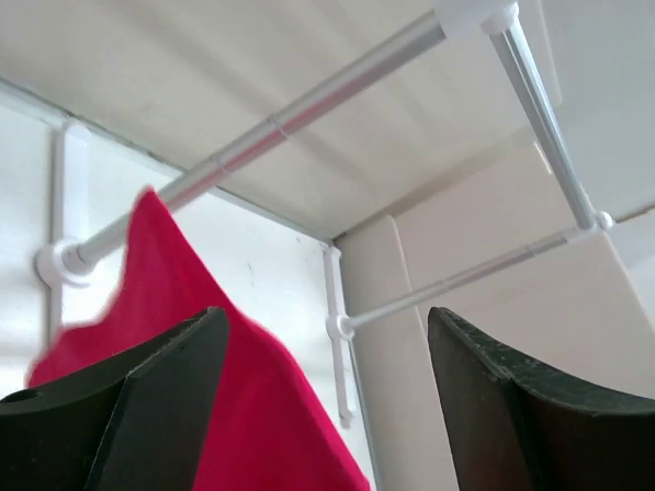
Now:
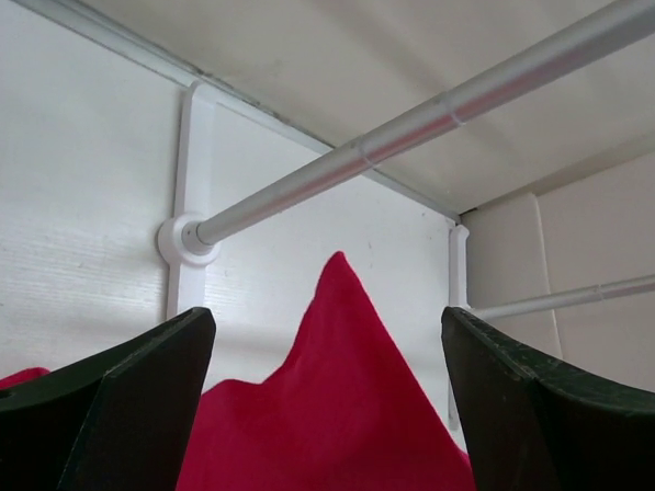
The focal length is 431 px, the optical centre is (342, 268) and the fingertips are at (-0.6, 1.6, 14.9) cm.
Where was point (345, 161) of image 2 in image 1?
[207, 172]
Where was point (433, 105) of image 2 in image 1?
[267, 124]
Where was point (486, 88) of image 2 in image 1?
[301, 108]
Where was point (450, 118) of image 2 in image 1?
[279, 133]
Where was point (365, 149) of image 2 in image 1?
[221, 161]
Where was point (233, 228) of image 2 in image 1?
[113, 244]
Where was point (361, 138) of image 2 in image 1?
[217, 153]
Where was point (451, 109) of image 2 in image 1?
[279, 125]
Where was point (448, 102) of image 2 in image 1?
[277, 121]
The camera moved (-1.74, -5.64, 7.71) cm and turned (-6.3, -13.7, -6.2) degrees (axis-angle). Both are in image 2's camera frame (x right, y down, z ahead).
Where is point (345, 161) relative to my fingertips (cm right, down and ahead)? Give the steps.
Match in image 1: (207, 172)
Lens distortion: small
Corrected for the turn = (207, 172) rotated by (6.3, 13.7, 6.2) degrees = (325, 117)
Disparity in y = 117 - 161 = -44 px
Pixels from centre = 117 - 268 = -151 px
Depth = (focal length * move down - pixels from centre * move ahead) / disparity = (431 * (-5.64) - (-151) * 7.71) / (-44) = (-2430.84 - (-1164.21)) / (-44) = -1266.63 / (-44) = 28.8 cm
Right of the camera = (x - centre x) * depth / focal length = (345 - 342) * 28.8 / 431 = 0.2 cm
Down from the camera = (y - centre y) * depth / focal length = (161 - 268) * 28.8 / 431 = -7.1 cm
Offset = (right, down, depth) - fingertips = (0.2, -7.1, 28.8) - (-0.6, 1.6, 14.9) = (0.8, -8.7, 13.9) cm
Is that point where the fingertips would close? no
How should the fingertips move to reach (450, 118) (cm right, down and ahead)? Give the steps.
Match in image 1: (279, 133)
Lens distortion: small
Corrected for the turn = (279, 133) rotated by (6.3, 13.7, 6.2) degrees = (400, 78)
Disparity in x = 400 - 450 = -50 px
Pixels from centre = 400 - 342 = 58 px
Depth = (focal length * move right - pixels from centre * move ahead) / disparity = (431 * (-1.74) - 58 * 7.71) / (-50) = (-749.94 - 447.18) / (-50) = -1197.12 / (-50) = 23.9 cm
Right of the camera = (x - centre x) * depth / focal length = (450 - 342) * 23.9 / 431 = 6.0 cm
Down from the camera = (y - centre y) * depth / focal length = (118 - 268) * 23.9 / 431 = -8.3 cm
Offset = (right, down, depth) - fingertips = (6.0, -8.3, 23.9) - (-0.6, 1.6, 14.9) = (6.6, -9.9, 9.0) cm
Is that point where the fingertips would close? no
